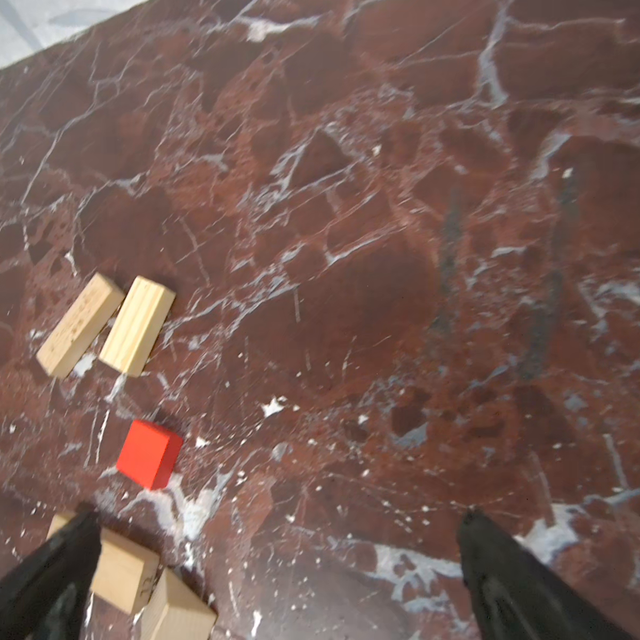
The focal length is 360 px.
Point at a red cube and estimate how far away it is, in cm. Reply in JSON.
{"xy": [151, 447], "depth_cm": 21.6}
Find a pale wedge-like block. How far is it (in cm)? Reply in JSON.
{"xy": [102, 296], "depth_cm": 26.8}
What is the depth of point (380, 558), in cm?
17.1
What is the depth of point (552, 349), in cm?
16.9
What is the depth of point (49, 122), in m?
0.389
